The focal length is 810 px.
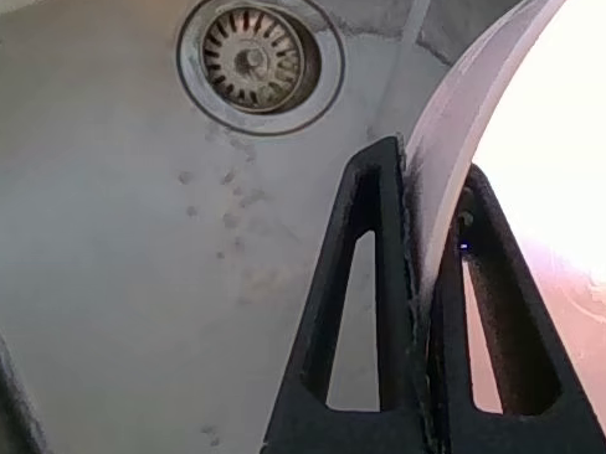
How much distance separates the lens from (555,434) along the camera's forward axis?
8.2cm

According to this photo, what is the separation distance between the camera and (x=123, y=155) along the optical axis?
0.52m

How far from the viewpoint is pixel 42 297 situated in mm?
490

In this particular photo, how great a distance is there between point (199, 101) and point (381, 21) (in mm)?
144

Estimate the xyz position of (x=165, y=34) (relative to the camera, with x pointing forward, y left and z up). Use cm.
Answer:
(54.1, 9.0, 12.9)

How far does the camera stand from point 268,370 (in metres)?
0.50

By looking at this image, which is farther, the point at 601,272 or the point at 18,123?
the point at 18,123

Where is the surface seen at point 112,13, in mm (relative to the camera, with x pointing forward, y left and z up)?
(533, 124, 141)

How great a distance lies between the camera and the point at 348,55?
57.3cm

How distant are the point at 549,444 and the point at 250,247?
0.45 meters

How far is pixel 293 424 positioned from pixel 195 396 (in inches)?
16.38

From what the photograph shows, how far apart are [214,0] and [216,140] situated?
0.321ft

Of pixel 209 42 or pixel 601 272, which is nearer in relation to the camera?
pixel 601 272

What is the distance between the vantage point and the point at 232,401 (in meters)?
0.49

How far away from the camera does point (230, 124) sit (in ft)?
1.78

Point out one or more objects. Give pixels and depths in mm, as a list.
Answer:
- drain [258,58]: 561 mm

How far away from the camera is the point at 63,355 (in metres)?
0.48
